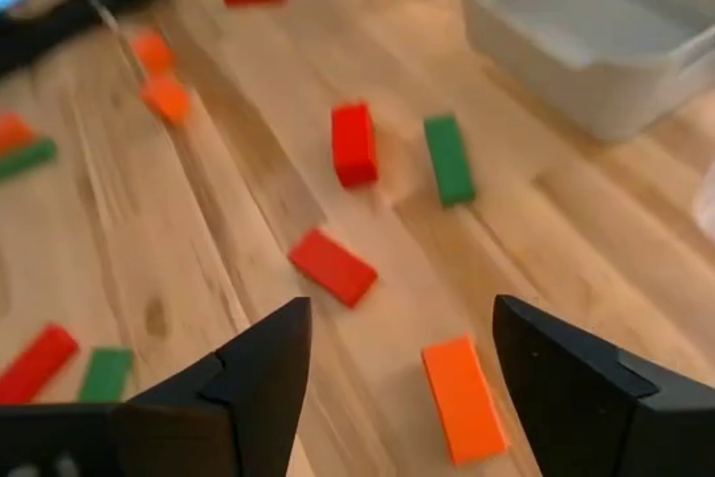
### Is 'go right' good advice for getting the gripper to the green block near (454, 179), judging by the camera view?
yes

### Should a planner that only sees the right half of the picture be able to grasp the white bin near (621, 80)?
yes

